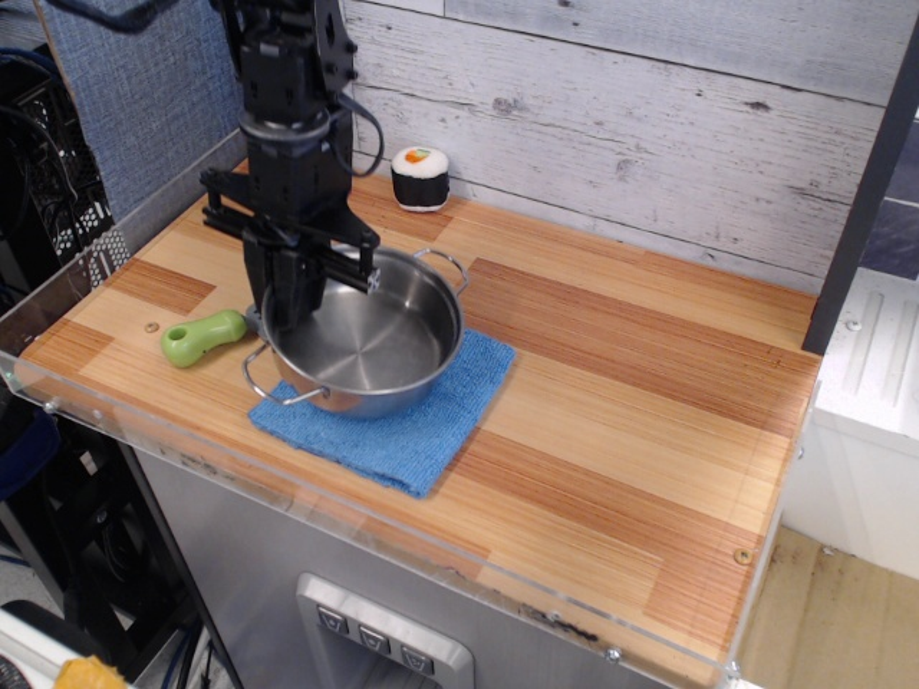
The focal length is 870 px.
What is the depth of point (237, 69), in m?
0.384
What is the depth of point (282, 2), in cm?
33.1
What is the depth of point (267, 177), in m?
0.403
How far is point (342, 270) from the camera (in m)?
0.417
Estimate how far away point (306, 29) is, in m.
0.387
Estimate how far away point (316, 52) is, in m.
0.364
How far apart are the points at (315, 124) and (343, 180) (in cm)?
4.6
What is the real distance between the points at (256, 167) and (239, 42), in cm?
5.5
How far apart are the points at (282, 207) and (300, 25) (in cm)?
8.2
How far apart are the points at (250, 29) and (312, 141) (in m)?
0.054
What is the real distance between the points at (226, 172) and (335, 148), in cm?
6.5
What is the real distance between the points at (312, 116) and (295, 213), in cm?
4.5
